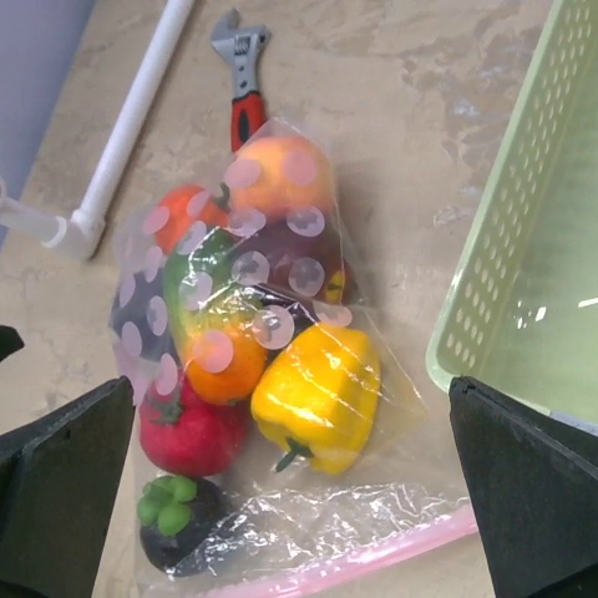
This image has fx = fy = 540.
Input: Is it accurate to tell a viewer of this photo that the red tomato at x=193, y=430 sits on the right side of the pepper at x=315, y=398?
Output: no
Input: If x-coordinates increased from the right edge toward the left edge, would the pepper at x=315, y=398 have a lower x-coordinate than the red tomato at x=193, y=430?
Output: yes
